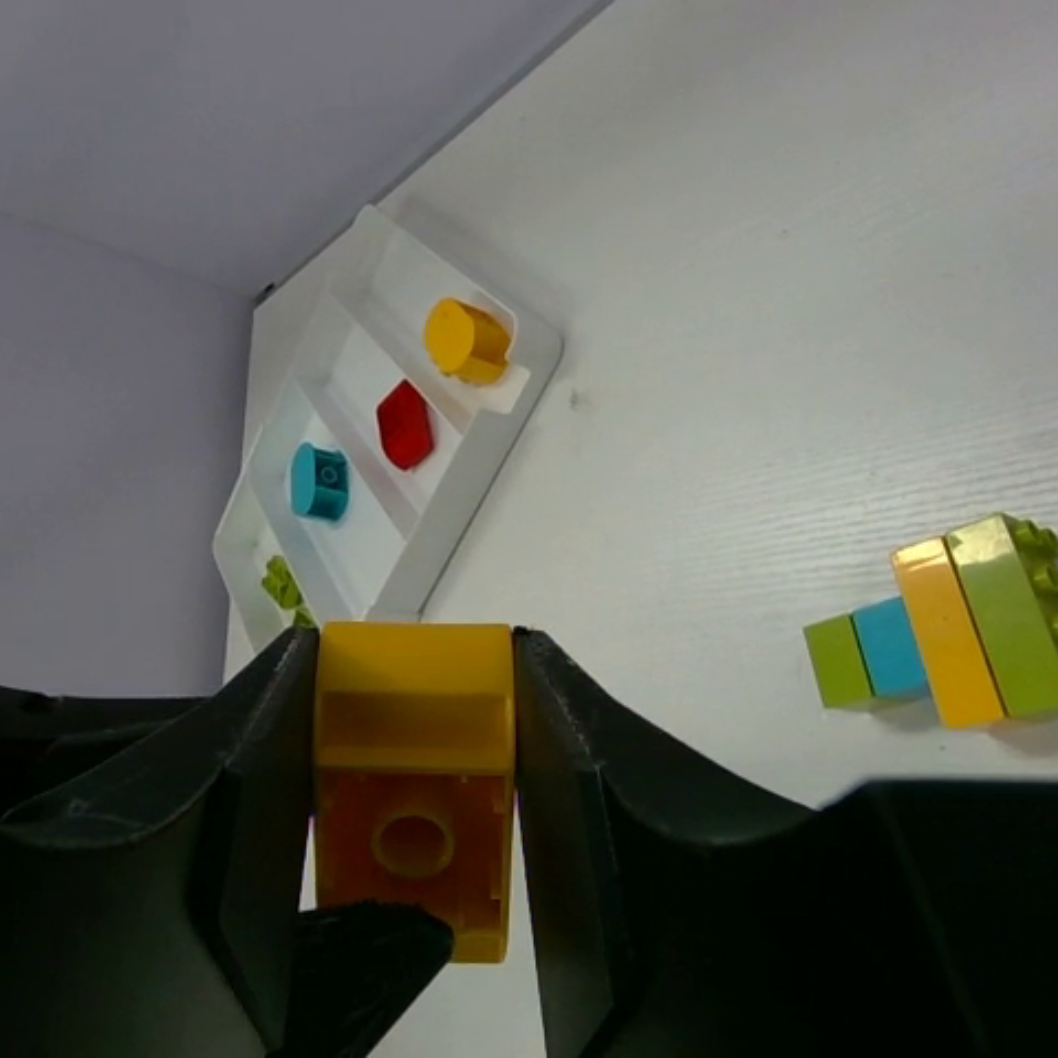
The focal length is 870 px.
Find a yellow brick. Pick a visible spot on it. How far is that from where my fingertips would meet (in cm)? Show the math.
Where the fingertips would meet: pixel (413, 647), depth ~ 14.9 cm
Yellow brick: pixel (953, 655), depth ~ 28.5 cm
Ahead = object depth - fingertip depth = 28.5 - 14.9 = 13.6 cm
Right of the fingertips ~ 17.9 cm
Down from the fingertips ~ 2.2 cm
Distance = sqrt(ahead**2 + right**2 + down**2) = sqrt(13.6**2 + 17.9**2 + 2.2**2) = 22.6 cm
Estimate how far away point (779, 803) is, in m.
0.076
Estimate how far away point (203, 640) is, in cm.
88.1
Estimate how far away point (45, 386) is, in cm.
83.5
